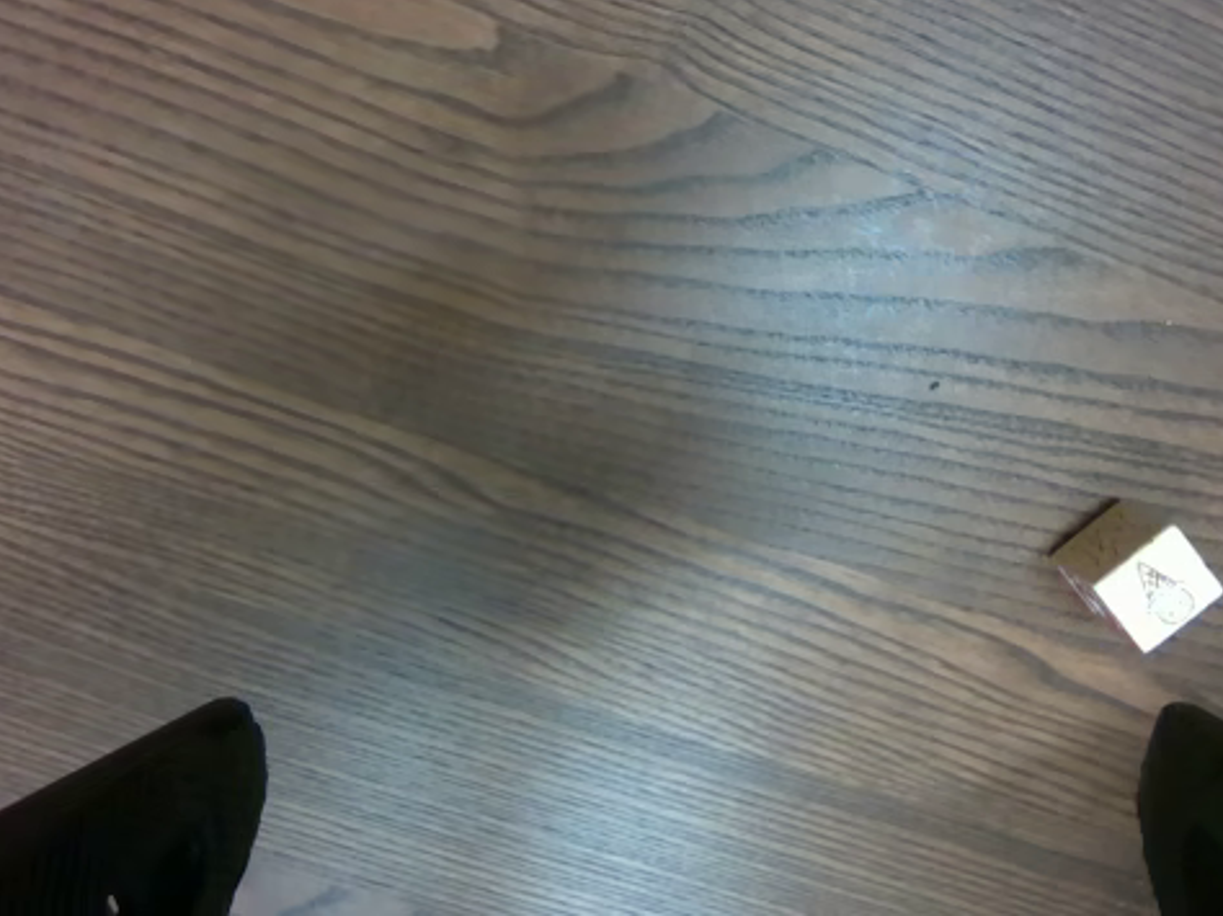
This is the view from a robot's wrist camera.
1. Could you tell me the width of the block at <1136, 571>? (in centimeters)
3.4 centimeters
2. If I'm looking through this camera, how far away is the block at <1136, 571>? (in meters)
0.248 meters
